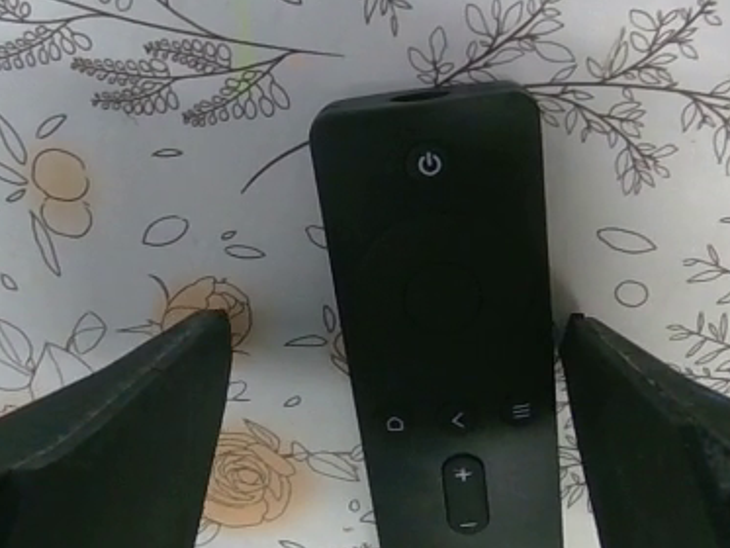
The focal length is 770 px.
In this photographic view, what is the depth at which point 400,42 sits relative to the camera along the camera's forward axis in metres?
0.129

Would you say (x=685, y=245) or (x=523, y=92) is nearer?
(x=523, y=92)

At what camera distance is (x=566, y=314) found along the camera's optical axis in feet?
0.486

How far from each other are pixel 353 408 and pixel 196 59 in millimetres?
75

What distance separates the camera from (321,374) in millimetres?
158

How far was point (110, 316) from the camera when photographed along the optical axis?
15.5 cm

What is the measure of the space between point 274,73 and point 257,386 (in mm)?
64

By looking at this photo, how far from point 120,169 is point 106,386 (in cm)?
5.1

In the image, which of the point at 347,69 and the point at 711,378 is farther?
the point at 711,378

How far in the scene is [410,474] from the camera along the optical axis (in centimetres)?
15.1

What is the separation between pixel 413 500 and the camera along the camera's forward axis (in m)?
0.153

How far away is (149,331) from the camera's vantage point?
0.156m

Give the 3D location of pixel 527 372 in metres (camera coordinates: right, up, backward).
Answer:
(0.030, -0.018, -0.139)

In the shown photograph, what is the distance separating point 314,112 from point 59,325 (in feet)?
0.225

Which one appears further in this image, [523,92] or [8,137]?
[8,137]

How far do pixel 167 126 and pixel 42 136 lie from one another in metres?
0.023

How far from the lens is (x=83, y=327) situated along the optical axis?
0.157 m

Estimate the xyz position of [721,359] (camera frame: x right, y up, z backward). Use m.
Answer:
(0.071, -0.017, -0.150)

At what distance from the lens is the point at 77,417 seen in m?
0.094

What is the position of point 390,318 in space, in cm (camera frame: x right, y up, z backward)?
(0.5, -0.8, -13.6)

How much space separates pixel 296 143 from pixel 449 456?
6.6 cm
